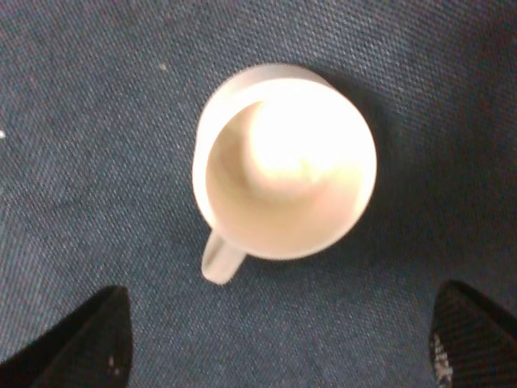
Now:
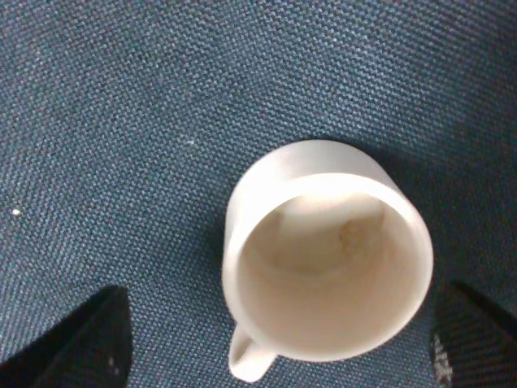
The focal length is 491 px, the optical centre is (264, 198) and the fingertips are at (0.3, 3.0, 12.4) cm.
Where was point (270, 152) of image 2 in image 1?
[235, 76]
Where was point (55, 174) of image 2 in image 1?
[37, 98]
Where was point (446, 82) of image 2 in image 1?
[391, 11]
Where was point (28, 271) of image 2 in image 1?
[13, 193]
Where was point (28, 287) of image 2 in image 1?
[13, 209]
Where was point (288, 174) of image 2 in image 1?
[248, 83]
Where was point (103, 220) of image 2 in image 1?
[83, 144]
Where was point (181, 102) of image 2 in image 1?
[152, 26]
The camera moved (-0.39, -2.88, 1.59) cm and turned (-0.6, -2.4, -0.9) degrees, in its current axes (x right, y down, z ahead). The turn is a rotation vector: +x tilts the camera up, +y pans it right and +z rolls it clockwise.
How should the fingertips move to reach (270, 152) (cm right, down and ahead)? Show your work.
Same point in image 1: (235, 76)
Lens distortion: small
Corrected for the turn = (235, 76) rotated by (0.6, 2.4, 0.9) degrees = (258, 70)
Shift in y = 70 − 152 = -82 px
Pixels from centre = 70 − 198 = -128 px
Depth = (focal length × move down − pixels from centre × move ahead) / shift = (491 × (-2.88) − (-128) × 1.59) / (-82) = (-1414.08 − (-203.52)) / (-82) = -1210.56 / (-82) = 14.8 cm
Right of the camera = (x − centre x) × depth / focal length = (270 − 264) × 14.8 / 491 = 0.2 cm
Down from the camera = (y − centre y) × depth / focal length = (152 − 198) × 14.8 / 491 = -1.4 cm
Offset = (right, down, depth) − fingertips = (0.2, -1.4, 14.8) − (0.3, 3.0, 12.4) = (-0.1, -4.4, 2.4) cm
Would the fingertips close on that exact spot? no
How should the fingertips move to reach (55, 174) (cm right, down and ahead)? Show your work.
Same point in image 1: (37, 98)
Lens distortion: small
Corrected for the turn = (37, 98) rotated by (0.6, 2.4, 0.9) degrees = (63, 91)
Shift in y = 91 − 174 = -83 px
Pixels from centre = 91 − 198 = -107 px
Depth = (focal length × move down − pixels from centre × move ahead) / shift = (491 × (-2.88) − (-107) × 1.59) / (-83) = (-1414.08 − (-170.13)) / (-83) = -1243.95 / (-83) = 15.0 cm
Right of the camera = (x − centre x) × depth / focal length = (55 − 264) × 15.0 / 491 = -6.4 cm
Down from the camera = (y − centre y) × depth / focal length = (174 − 198) × 15.0 / 491 = -0.7 cm
Offset = (right, down, depth) − fingertips = (-6.4, -0.7, 15.0) − (0.3, 3.0, 12.4) = (-6.7, -3.7, 2.6) cm
Would the fingertips close on that exact spot? no
